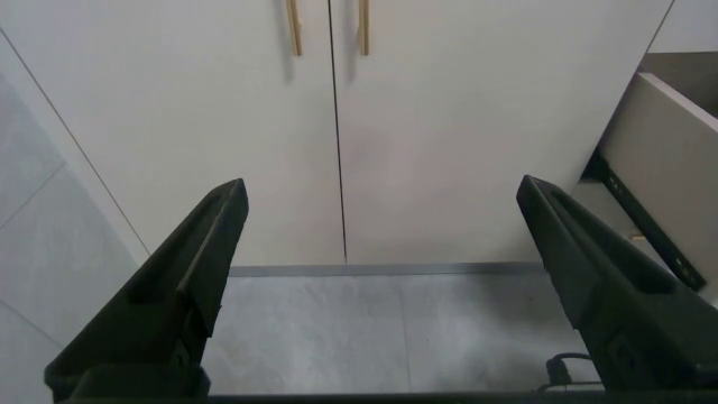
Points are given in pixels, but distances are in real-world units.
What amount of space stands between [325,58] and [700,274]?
0.50 metres

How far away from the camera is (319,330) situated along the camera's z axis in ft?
2.57

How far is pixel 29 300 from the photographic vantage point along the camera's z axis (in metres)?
0.54

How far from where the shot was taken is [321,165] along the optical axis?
0.58m

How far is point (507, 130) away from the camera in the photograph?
0.54 meters

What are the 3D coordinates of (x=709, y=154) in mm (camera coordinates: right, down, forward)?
(373, -57, 378)

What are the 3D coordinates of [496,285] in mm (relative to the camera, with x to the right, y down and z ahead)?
(327, 181, 848)

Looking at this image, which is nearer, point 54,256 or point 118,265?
point 54,256

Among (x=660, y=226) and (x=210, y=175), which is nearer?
(x=660, y=226)

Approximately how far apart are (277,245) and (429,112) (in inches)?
15.22

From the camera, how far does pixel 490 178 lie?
602 mm

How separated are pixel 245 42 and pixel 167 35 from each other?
94 mm

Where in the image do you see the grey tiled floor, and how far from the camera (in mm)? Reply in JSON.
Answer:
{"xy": [370, 337], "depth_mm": 769}

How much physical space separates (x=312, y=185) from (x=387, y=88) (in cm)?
20.7

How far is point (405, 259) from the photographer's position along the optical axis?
0.75 m

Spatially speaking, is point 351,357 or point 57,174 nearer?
point 57,174

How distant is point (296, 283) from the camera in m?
0.86

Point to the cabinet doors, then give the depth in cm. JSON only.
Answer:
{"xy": [337, 112], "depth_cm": 51.6}

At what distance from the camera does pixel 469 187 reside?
2.019 feet
